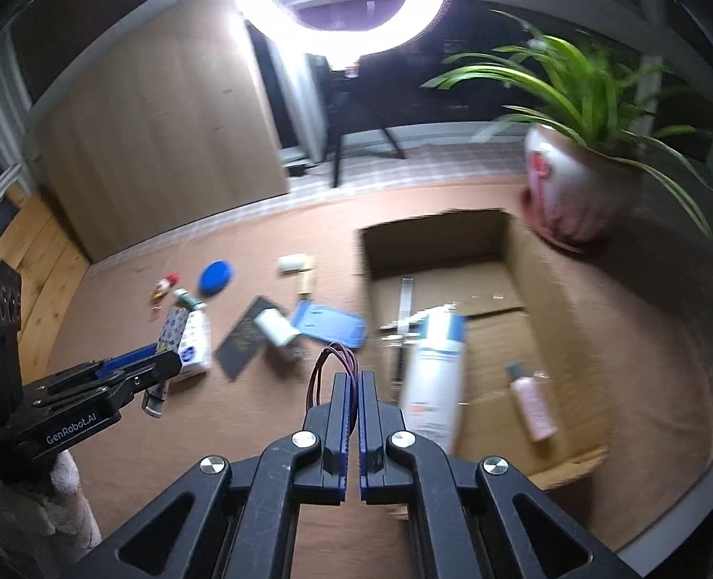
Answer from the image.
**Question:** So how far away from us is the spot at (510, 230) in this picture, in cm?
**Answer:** 27.8cm

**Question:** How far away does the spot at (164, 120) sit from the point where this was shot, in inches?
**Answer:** 14.2in

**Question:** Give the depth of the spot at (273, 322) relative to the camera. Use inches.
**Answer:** 10.9in

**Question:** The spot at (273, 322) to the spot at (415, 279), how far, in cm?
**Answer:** 15.4cm

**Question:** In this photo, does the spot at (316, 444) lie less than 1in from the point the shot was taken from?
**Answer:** No

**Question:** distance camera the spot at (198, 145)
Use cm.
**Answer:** 40.4cm

